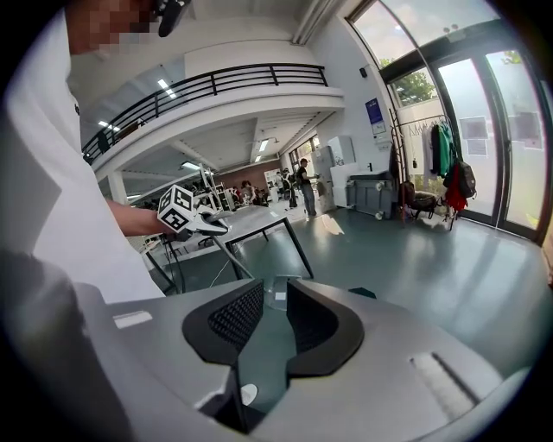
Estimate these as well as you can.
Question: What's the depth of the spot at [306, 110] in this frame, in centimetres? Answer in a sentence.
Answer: The spot at [306, 110] is at a depth of 227.1 cm.

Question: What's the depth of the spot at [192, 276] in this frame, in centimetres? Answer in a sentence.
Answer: The spot at [192, 276] is at a depth of 176.1 cm.

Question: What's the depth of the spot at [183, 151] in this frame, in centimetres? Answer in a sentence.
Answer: The spot at [183, 151] is at a depth of 268.5 cm.

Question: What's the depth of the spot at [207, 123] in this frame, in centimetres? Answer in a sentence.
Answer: The spot at [207, 123] is at a depth of 184.3 cm.

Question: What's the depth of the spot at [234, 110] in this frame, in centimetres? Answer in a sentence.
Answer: The spot at [234, 110] is at a depth of 187.7 cm.

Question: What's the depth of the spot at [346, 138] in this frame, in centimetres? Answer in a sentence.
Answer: The spot at [346, 138] is at a depth of 254.6 cm.

